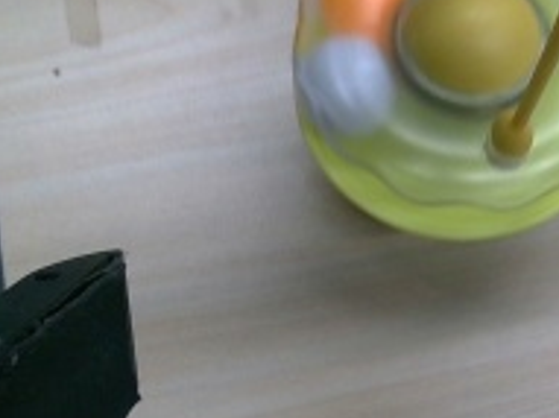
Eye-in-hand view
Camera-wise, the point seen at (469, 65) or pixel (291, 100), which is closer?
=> point seen at (469, 65)
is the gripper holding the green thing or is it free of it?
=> the gripper finger in view is not touching the green thing.
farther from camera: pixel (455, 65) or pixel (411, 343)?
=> pixel (411, 343)
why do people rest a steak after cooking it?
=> so it keeps its juices
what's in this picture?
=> a blurry close-up of a round lime-green object with yellow, orange and grey parts on a pale wooden surface, with a dark gripper finger at the lower left.
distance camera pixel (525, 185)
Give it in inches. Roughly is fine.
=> 5
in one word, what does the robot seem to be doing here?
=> reaching
